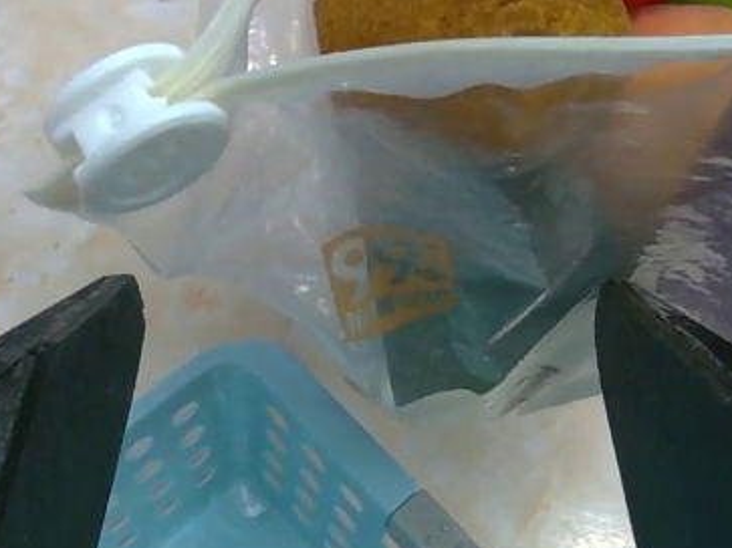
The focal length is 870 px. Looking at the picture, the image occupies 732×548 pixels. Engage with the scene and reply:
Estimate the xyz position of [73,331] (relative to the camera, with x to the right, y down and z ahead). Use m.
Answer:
(-0.039, 0.008, 0.118)

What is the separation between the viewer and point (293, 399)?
0.762 ft

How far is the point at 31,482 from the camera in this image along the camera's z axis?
10.5 cm

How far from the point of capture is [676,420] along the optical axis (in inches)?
4.38

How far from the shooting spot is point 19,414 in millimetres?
100

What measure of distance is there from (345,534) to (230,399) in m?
0.050

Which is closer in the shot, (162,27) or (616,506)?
(616,506)

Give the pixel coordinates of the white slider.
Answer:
(136,127)

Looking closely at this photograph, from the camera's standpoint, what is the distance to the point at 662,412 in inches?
4.56

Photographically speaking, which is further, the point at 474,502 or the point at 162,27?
the point at 162,27

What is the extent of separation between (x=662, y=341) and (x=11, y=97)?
34.4 cm

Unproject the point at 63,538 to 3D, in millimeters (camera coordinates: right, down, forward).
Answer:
(-39, 34, 116)

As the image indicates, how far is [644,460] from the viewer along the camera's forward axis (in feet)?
0.407

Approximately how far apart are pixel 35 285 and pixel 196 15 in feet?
0.528

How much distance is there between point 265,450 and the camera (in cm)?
26.8

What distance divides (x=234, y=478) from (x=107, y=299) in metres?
0.176

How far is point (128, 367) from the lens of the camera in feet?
0.473
